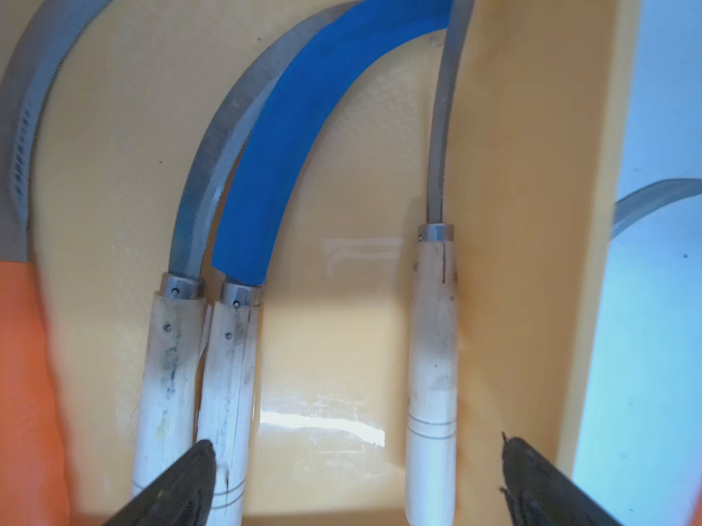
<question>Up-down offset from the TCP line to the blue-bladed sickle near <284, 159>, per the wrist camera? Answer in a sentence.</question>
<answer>You need 0.072 meters up.</answer>
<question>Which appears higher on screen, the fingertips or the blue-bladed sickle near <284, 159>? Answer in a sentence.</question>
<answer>In the picture, the blue-bladed sickle near <284, 159> appears higher than the fingertips.</answer>
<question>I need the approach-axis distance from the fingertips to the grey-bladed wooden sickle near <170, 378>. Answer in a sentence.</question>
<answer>It's 0.033 meters.</answer>
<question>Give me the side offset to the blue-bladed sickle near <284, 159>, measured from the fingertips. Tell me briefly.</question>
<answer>Estimate: 0.021 meters left.</answer>
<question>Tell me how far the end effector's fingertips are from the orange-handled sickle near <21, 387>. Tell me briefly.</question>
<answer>roughly 0.140 meters</answer>
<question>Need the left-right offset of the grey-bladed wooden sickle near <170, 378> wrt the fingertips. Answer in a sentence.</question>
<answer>My estimate is 0.071 meters left.</answer>
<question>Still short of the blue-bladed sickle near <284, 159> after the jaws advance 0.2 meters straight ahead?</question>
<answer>Nope</answer>
